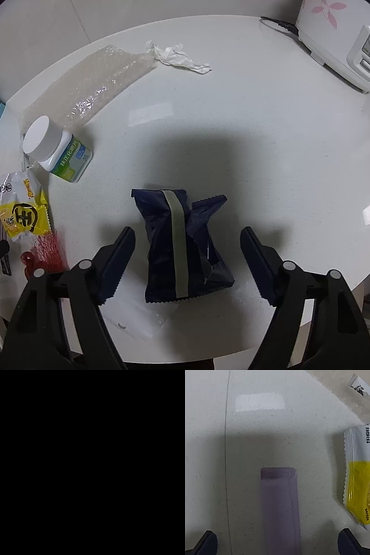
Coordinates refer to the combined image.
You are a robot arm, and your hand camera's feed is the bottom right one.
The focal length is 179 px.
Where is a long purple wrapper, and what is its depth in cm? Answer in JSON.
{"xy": [282, 529], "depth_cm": 12.6}
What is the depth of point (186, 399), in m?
0.15
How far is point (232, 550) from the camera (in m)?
0.12
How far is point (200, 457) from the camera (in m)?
0.14
